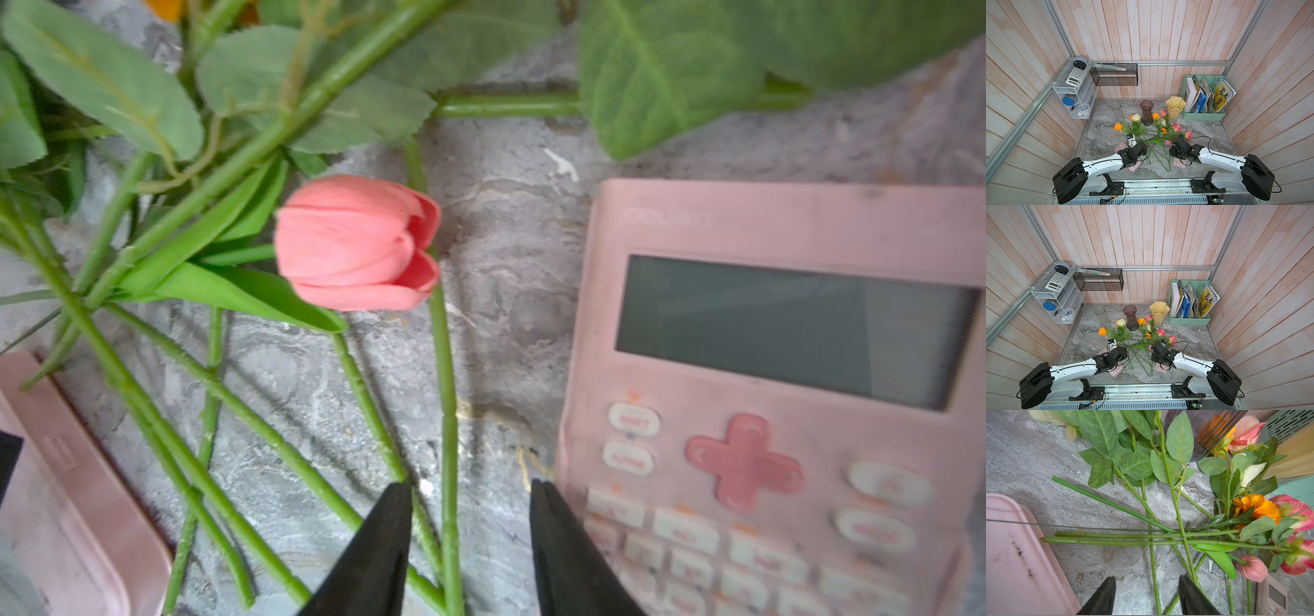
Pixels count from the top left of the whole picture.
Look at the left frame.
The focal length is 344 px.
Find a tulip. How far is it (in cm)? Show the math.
Location: (358, 242)
Edges: (273, 241), (430, 245)
Span in pixels = √((430 - 273)² + (245 - 241)²) = 157 px
Physical span ≈ 4.3 cm
Depth = focal length · physical span / span in pixels = 344 · 4.3 / 157 = 9.4 cm
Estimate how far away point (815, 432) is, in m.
0.075
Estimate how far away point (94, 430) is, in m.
0.234
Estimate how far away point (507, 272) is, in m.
0.113
